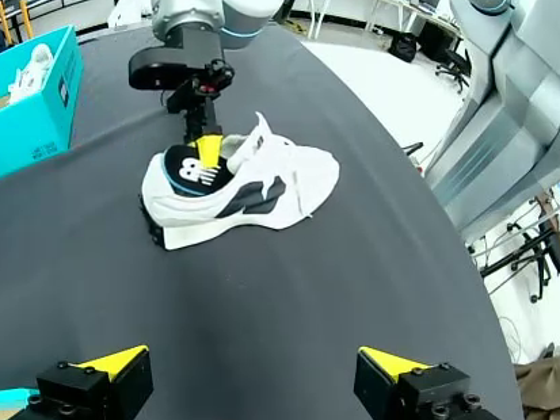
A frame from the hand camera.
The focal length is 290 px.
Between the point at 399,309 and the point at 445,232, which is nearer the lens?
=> the point at 399,309
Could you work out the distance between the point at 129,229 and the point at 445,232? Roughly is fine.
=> approximately 544 mm
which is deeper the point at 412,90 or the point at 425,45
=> the point at 425,45
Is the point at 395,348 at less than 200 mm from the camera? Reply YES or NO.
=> NO
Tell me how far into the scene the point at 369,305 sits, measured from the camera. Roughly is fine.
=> approximately 371 mm
